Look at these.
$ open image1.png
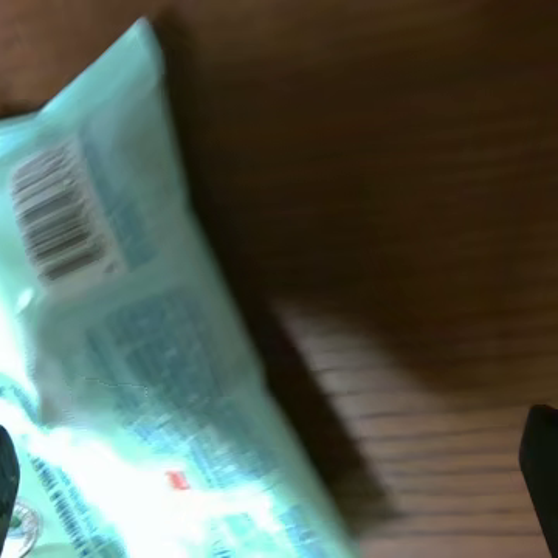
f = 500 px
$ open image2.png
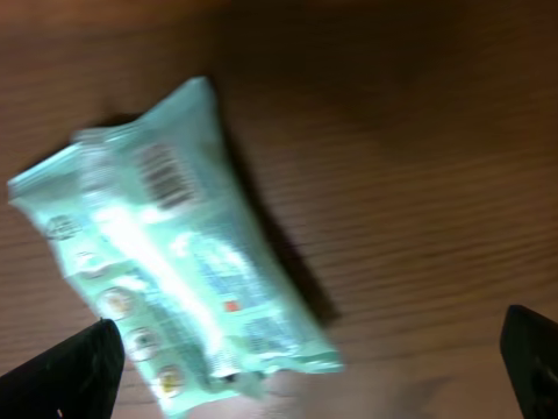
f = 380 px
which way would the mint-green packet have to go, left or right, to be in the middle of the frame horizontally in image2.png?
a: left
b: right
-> b
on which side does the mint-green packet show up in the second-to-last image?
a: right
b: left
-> b
